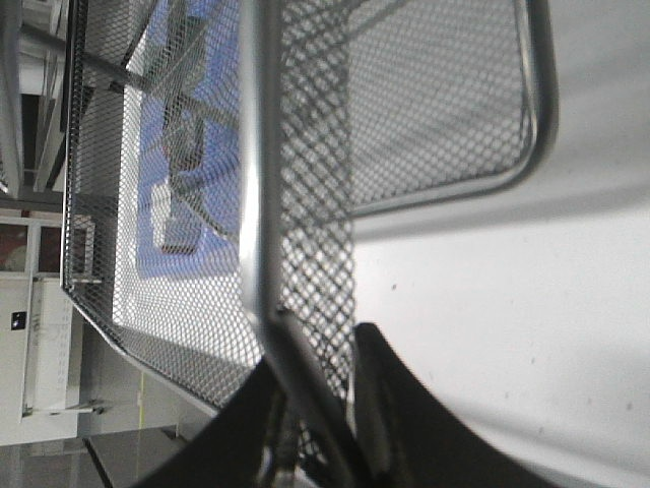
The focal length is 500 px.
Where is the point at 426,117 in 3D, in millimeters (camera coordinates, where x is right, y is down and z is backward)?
(38, -42, -182)

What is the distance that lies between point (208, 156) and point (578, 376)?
165mm

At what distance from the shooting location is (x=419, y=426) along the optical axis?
7.3 cm

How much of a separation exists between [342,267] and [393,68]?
5.32 inches

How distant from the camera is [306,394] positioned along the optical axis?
0.228 ft

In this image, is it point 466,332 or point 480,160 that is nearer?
point 480,160

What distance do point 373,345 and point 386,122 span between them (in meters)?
0.125

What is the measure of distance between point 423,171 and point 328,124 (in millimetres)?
105

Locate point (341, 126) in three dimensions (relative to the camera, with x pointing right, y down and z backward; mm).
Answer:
(3, -18, -83)

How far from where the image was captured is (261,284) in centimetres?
5.5

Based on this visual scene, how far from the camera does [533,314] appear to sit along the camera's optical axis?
178mm

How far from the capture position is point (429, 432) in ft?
0.235

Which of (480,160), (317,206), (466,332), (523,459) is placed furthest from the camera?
(466,332)

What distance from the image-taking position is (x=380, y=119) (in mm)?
209

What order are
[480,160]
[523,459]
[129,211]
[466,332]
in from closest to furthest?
1. [480,160]
2. [523,459]
3. [466,332]
4. [129,211]

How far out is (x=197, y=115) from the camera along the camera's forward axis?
0.743 feet

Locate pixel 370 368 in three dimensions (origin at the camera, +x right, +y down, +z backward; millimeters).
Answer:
(9, 25, -93)

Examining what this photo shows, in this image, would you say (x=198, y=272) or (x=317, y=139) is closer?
(x=317, y=139)

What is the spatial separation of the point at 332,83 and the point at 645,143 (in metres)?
0.113

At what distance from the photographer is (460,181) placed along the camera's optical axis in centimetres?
16.4

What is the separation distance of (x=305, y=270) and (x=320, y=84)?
30 millimetres

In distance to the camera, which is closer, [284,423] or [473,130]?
[284,423]

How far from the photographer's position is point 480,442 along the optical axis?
2.73 inches
